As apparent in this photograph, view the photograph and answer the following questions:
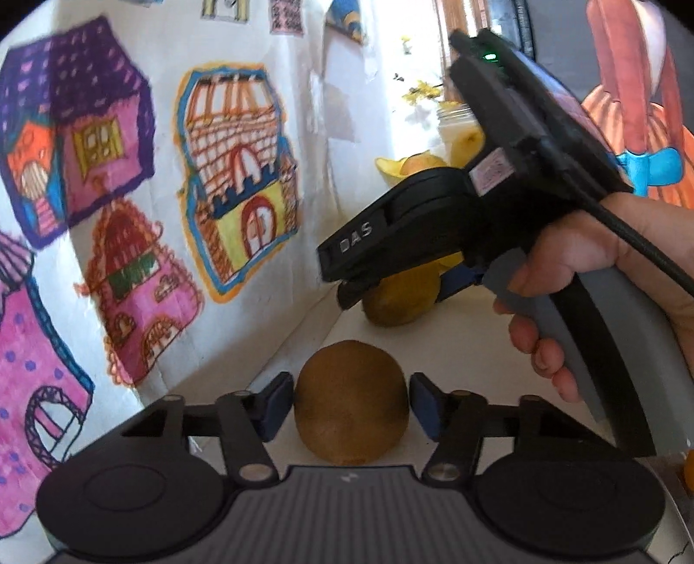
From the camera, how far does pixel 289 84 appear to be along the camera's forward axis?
0.15m

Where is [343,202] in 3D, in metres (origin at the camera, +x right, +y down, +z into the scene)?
(-0.005, -0.080, 0.258)

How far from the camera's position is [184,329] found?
0.11 m

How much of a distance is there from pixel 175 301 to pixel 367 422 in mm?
85

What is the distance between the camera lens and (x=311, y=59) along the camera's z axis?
0.560ft

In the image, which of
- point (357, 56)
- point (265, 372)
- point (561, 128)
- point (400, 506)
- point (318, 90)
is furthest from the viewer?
point (357, 56)

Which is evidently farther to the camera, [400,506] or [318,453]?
[318,453]

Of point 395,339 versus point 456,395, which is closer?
point 456,395

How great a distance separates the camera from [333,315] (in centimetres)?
24.5

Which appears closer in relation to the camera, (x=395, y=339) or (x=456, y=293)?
(x=395, y=339)

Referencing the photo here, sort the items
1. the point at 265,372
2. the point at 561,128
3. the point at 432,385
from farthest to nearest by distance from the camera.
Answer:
the point at 265,372 > the point at 432,385 > the point at 561,128

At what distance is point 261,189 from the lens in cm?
14.7

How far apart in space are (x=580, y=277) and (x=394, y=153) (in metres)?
0.31

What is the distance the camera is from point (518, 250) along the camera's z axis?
0.378 feet

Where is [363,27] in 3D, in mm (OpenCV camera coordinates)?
(15, -289, 250)

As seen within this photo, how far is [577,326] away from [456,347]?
0.382ft

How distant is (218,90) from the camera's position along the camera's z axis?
109 mm

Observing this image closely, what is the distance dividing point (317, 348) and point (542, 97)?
196 millimetres

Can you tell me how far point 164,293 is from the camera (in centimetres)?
10.0

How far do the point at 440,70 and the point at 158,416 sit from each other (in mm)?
440

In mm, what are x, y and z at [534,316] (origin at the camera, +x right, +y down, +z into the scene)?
(79, 7, 121)

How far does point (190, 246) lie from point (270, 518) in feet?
0.33

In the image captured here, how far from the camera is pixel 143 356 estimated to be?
91 millimetres
